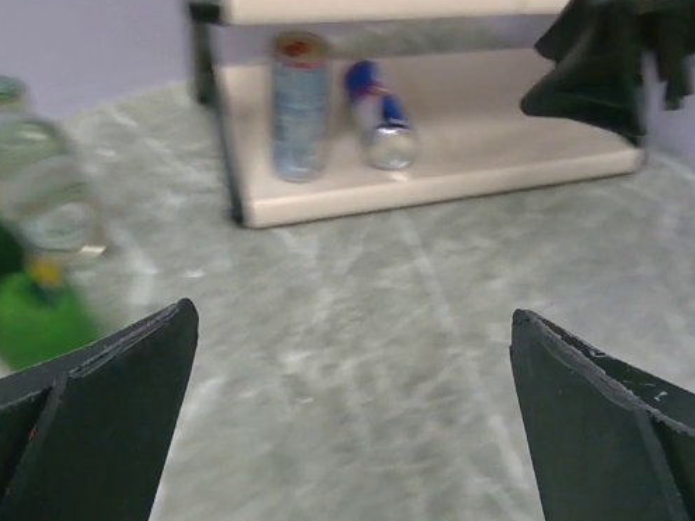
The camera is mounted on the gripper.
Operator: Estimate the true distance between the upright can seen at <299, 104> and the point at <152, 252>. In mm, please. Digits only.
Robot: 190
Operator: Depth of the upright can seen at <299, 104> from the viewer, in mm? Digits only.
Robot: 484
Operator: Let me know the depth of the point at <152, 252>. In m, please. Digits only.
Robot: 0.509
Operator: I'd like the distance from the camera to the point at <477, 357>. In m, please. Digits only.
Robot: 0.464
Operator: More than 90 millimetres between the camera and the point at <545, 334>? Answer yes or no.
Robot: yes
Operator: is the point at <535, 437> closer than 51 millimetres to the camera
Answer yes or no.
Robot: no
